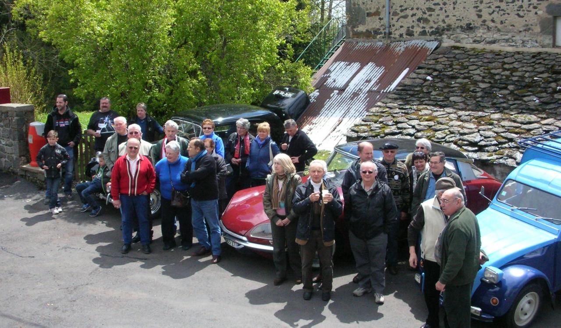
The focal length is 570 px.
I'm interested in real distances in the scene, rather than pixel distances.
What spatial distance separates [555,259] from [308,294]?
282 cm

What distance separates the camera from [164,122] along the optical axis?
1291cm

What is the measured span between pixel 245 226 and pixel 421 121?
241 inches

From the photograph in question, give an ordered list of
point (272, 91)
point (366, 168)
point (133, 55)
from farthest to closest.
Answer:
point (272, 91) → point (133, 55) → point (366, 168)

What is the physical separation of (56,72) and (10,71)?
721 centimetres

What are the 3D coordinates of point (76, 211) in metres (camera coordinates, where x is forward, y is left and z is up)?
(10.09, 3.59, -0.83)

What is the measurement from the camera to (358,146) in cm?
724

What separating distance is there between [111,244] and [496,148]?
7172 mm

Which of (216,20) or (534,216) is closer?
(534,216)

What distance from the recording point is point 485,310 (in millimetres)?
6004

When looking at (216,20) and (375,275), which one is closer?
(375,275)

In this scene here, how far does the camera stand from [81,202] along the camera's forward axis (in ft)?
34.4

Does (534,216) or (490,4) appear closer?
(534,216)

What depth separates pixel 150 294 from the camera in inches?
272

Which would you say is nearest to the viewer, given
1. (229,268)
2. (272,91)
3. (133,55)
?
(229,268)

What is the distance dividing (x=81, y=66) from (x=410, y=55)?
846 centimetres

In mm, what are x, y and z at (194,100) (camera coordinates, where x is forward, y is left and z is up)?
(12500, 1865, 1393)

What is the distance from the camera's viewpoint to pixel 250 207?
806cm

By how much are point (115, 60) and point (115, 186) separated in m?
4.80

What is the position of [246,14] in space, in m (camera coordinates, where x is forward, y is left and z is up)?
(12.49, 0.74, 3.26)

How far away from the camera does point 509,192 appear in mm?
7270

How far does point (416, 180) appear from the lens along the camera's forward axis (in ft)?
24.3

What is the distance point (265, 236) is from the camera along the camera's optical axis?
758 centimetres
